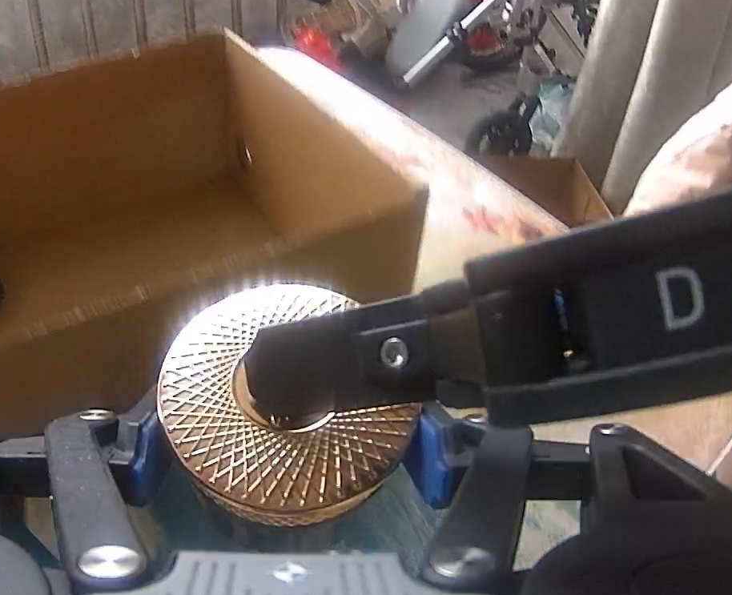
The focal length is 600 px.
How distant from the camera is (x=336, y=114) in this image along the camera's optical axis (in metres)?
0.283

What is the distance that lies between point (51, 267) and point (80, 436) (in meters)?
0.306

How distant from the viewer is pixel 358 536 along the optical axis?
25.3 cm

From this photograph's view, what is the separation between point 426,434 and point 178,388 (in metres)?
0.052

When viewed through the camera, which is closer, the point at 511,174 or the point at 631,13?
the point at 631,13

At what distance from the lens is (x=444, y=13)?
3.438ft

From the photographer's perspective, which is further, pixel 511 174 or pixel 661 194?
pixel 511 174

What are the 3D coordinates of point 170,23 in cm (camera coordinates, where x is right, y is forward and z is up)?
(-57.2, 158.2, 82.0)

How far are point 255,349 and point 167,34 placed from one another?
1.782 metres

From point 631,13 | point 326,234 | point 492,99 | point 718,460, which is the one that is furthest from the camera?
point 492,99

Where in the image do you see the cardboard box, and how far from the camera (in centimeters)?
(347, 174), 29.0 centimeters

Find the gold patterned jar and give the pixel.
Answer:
(282, 430)

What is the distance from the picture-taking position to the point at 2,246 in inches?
14.15

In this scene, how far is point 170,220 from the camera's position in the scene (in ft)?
1.303

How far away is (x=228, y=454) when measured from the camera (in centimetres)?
11.3

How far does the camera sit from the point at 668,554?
63 millimetres

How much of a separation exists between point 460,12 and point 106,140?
2.902 ft

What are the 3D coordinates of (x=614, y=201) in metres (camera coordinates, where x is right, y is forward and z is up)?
(0.526, 1.165, 0.190)

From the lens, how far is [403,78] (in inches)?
41.33
